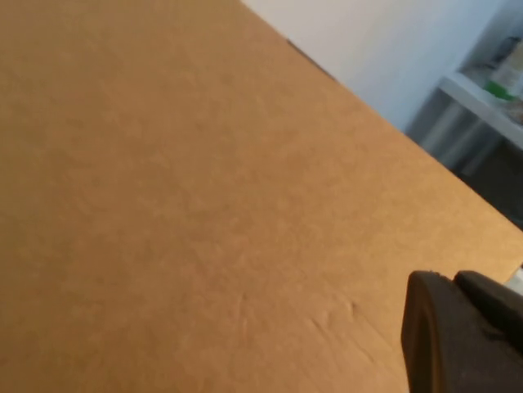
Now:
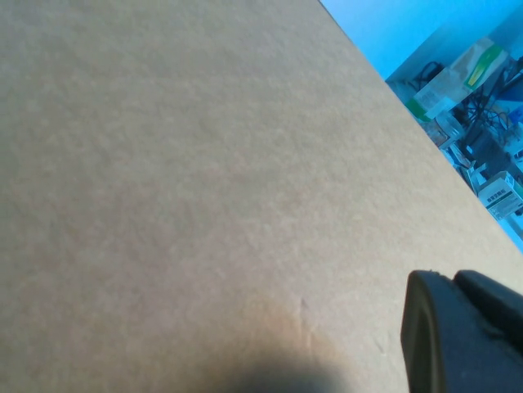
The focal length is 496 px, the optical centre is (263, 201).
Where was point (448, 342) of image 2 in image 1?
on the gripper
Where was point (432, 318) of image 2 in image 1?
on the gripper
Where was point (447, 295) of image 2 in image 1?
on the gripper
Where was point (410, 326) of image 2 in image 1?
on the gripper
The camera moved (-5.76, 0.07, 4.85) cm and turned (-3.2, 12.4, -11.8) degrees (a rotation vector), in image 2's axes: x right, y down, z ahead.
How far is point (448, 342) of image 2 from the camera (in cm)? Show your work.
In image 1: it moves with the camera, so can't triangulate
Depth by eye ≈ 8.6 cm
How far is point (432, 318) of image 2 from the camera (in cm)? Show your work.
In image 1: it moves with the camera, so can't triangulate
Depth by eye ≈ 9.5 cm
